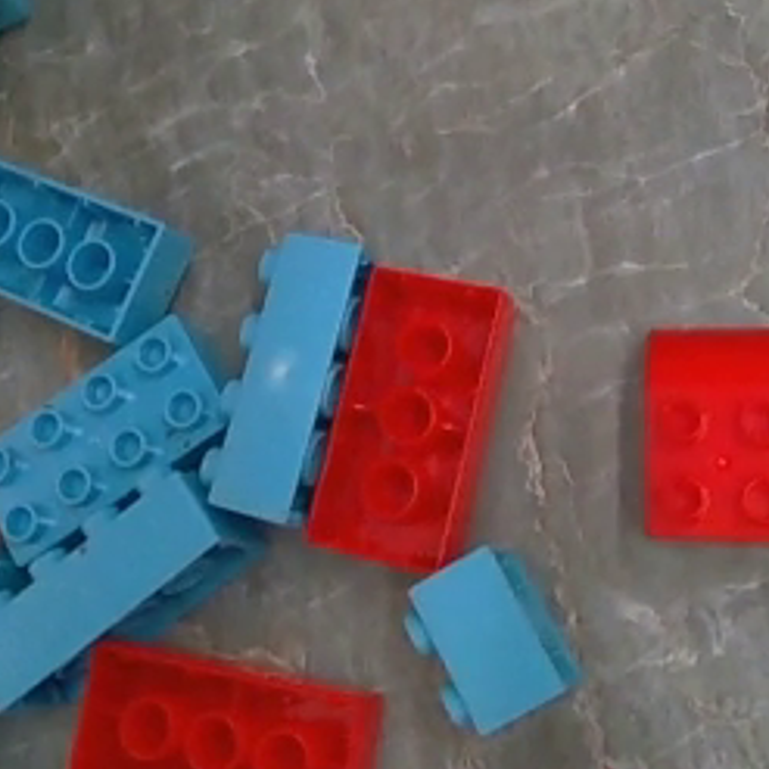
Prompt: Which way, left or right, should the red brick near (406,415) be dragged across the image to reach the blue bricks near (48,244)?
Response: left

Prompt: Quick check: is the red brick near (406,415) less than 0.02 m wide? (yes/no)
Response: no

Prompt: The red brick near (406,415) remains still. In the picture, must the blue bricks near (48,244) travel down or up to get to it?
Response: down

